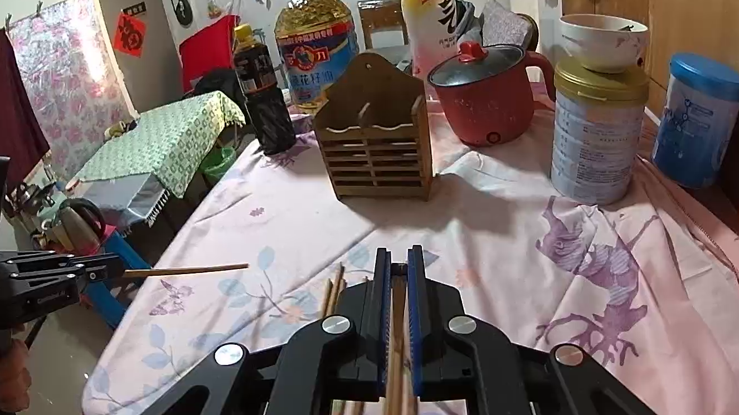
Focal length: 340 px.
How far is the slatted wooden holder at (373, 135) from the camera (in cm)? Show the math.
True span ~ 20.3 cm
Edges: (372, 52), (372, 196)
Span in the image = 196 - 52 = 144 px
Distance = focal length * true span / span in the image = 340 * 20.3 / 144 = 47.9 cm
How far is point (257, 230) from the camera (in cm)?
47.8
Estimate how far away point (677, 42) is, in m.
0.466
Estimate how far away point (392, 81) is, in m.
0.452
